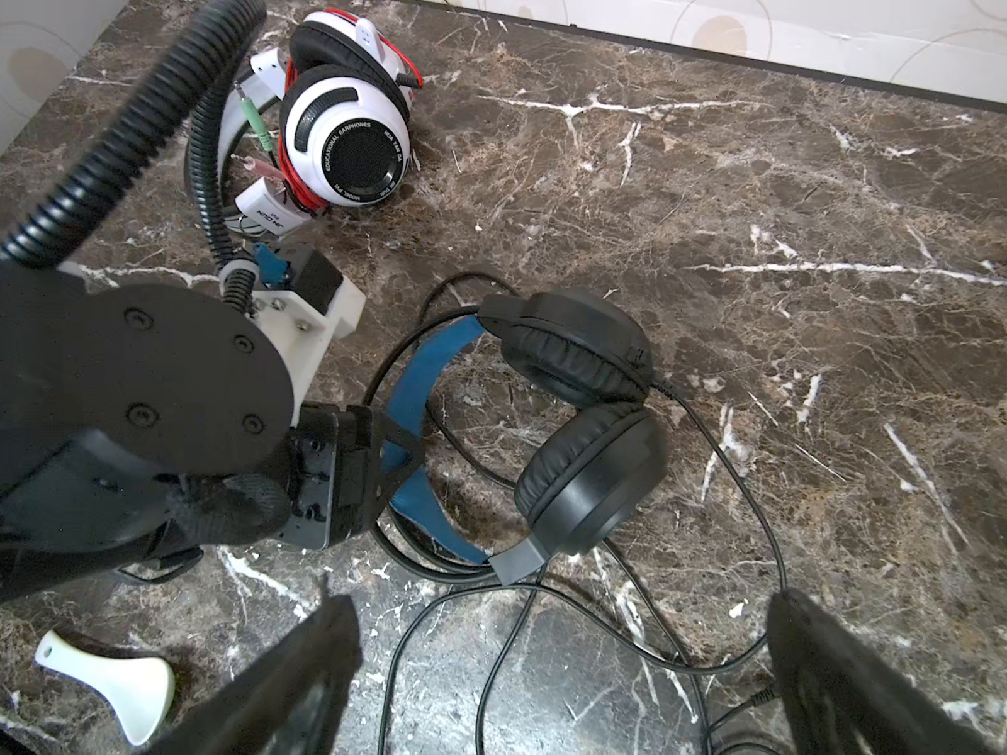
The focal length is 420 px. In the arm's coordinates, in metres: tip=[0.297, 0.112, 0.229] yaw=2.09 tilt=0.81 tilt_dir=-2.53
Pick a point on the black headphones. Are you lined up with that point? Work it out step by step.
Black headphones: pixel (573, 341)
Going straight down, the gripper lands at: (590, 558)
Gap right in the picture ≈ -0.004 m
Gap up in the picture ≈ 0.110 m
Picture right, in the arm's axes = (cos(yaw), sin(yaw)) = (cos(2.09), sin(2.09)) = (-0.496, 0.868)
Picture up, in the arm's axes = (-sin(yaw), cos(yaw)) = (-0.868, -0.496)
Move = gap right × picture right + gap up × picture up = -0.004 × (-0.496, 0.868) + 0.110 × (-0.868, -0.496) = (-0.093, -0.058) m
Goal = tip + move = (0.297, 0.112) + (-0.093, -0.058) = (0.204, 0.054) m
Length of the move = √((-0.093)² + (-0.058)²) = 0.110 m
Lined up (within 0.02 m)? 0.110 ≥ 0.02, so no
